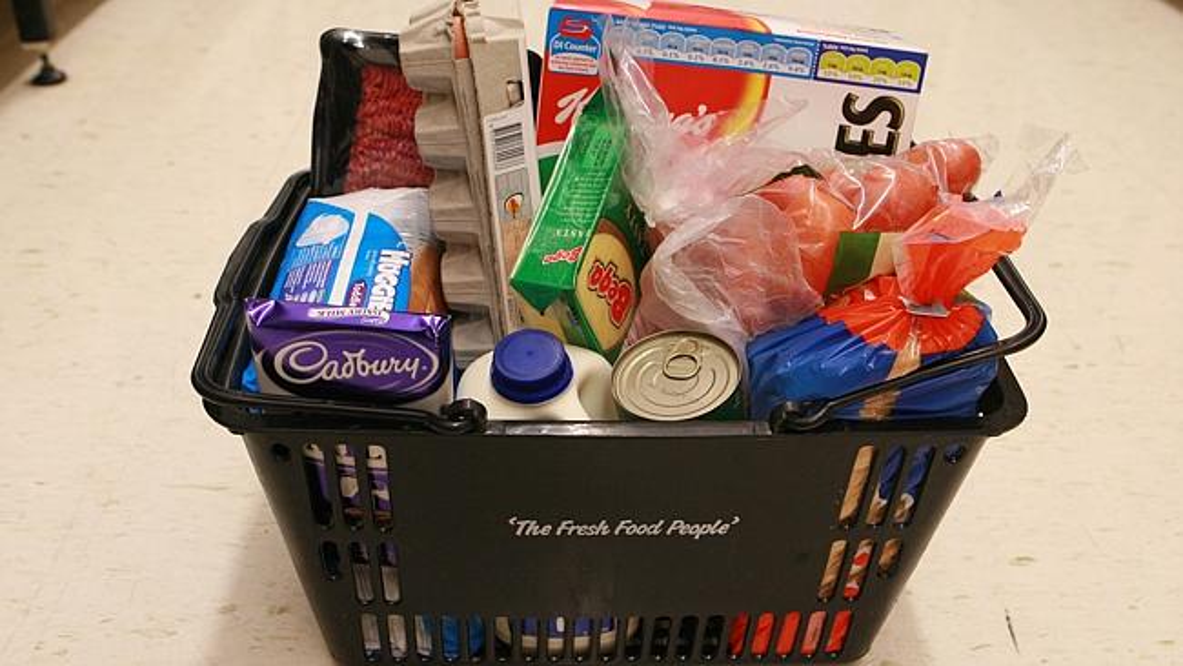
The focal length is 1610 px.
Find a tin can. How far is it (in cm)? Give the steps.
Pixel: (679, 379)
Edges: (612, 375), (741, 383)
Size in pixels = sqrt((741 - 612)**2 + (383 - 375)**2) = 129 px
Physical size ~ 7.2 cm
Depth = focal length * physical size / size in pixels = 1610 * 7.2 / 129 = 89.9 cm
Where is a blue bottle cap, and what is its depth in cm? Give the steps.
Pixel: (530, 366)
Edges: (494, 364), (572, 370)
Size in pixels = sqrt((572 - 494)**2 + (370 - 364)**2) = 78 px
Physical size ~ 4.3 cm
Depth = focal length * physical size / size in pixels = 1610 * 4.3 / 78 = 88.8 cm
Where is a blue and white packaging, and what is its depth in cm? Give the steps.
Pixel: (363, 257)
Edges: (270, 293), (432, 232)
Size in pixels = sqrt((432 - 270)**2 + (293 - 232)**2) = 173 px
Physical size ~ 10.9 cm
Depth = focal length * physical size / size in pixels = 1610 * 10.9 / 173 = 101.4 cm
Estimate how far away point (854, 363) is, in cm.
87.4
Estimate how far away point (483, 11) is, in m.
0.956
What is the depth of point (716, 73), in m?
1.011
